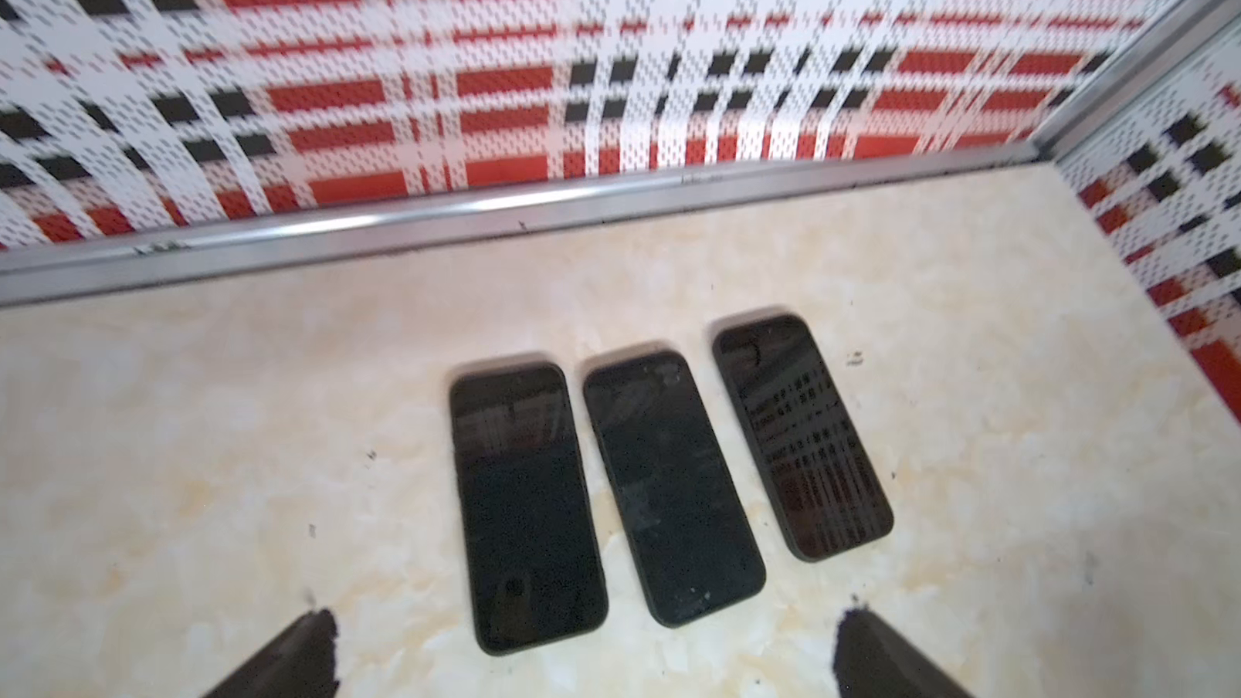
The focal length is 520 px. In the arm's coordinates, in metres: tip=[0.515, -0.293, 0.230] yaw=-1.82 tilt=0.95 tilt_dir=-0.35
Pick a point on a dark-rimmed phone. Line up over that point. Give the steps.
Dark-rimmed phone: pixel (537, 574)
Going straight down, the gripper lands at: (529, 639)
Gap right in the image ~ 0.003 m
Gap up in the image ~ 0.029 m
Image right, in the arm's axes = (cos(yaw), sin(yaw)) = (cos(-1.82), sin(-1.82)) = (-0.247, -0.969)
Image up, in the arm's axes = (-sin(yaw), cos(yaw)) = (0.969, -0.247)
Move = gap right * image right + gap up * image up = 0.003 * (-0.247, -0.969) + 0.029 * (0.969, -0.247) = (0.027, -0.010) m
New position = tip + move = (0.515, -0.293) + (0.027, -0.010) = (0.542, -0.303) m
Length of the move = sqrt(0.027**2 + (-0.010)**2) = 0.029 m
Already lined up (within 0.02 m)? 0.029 >= 0.02, so no
